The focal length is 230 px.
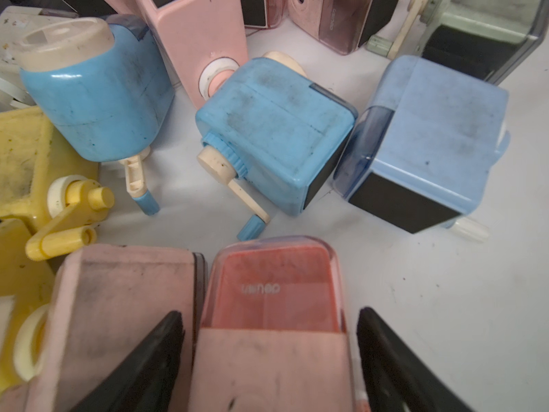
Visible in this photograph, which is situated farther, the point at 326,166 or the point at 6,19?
the point at 6,19

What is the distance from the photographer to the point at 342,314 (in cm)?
7.9

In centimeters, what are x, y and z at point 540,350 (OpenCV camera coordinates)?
(14.7, 7.5, 13.6)

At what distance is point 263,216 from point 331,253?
2.65 inches

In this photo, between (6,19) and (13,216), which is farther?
(6,19)

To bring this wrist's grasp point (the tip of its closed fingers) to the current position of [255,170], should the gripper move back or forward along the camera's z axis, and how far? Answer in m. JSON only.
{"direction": "forward", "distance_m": 0.035}

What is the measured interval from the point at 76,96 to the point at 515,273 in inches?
10.65

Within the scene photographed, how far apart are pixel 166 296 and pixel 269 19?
230 millimetres

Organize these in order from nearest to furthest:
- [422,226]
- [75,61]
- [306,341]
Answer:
[306,341] → [75,61] → [422,226]

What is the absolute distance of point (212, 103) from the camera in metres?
0.126

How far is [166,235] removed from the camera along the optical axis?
0.160 metres

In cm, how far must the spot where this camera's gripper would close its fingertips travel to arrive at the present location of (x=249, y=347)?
2.3

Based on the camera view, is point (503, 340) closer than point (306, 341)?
No

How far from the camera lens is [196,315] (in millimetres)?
103

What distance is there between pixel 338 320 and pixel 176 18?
0.521ft

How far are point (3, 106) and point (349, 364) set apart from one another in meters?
0.289

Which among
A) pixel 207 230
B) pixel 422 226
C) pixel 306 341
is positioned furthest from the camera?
pixel 207 230

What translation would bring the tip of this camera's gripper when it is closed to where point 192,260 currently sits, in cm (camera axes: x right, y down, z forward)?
(-3.5, -2.4, 1.0)

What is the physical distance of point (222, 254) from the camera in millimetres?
101

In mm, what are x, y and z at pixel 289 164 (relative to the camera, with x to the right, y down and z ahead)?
(7, -19, 112)

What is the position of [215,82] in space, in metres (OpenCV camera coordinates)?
(-0.042, -0.081, 0.159)

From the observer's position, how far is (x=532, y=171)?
167mm

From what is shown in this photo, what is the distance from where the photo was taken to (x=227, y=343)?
76 millimetres

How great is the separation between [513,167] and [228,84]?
20.3 cm

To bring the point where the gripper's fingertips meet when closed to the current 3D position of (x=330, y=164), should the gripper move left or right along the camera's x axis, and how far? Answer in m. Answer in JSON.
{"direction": "right", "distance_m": 0.034}

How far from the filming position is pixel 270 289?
0.282 feet

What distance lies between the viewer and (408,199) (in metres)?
0.122
